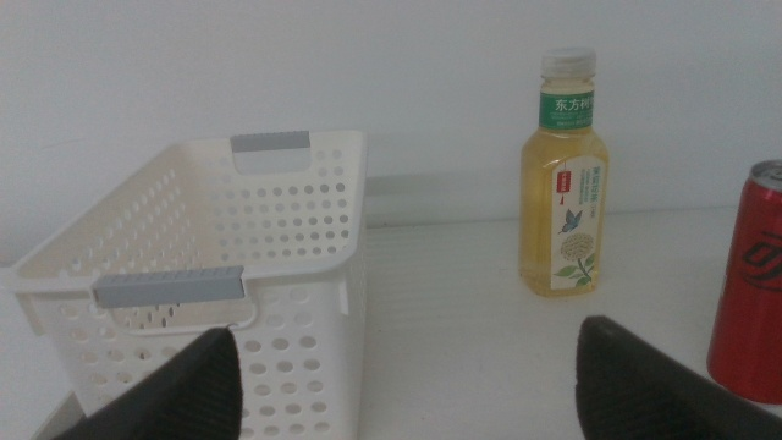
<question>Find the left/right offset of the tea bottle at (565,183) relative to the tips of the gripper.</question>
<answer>13.4 cm right</answer>
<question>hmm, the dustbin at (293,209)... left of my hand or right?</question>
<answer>Left</answer>
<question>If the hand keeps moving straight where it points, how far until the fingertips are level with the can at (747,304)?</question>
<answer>Approx. 19.9 cm</answer>
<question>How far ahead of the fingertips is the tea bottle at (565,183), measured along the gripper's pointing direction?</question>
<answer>Approx. 31.7 cm</answer>
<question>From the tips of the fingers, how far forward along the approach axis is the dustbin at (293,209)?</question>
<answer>Approx. 39.4 cm</answer>
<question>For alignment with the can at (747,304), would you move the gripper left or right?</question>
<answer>Right</answer>
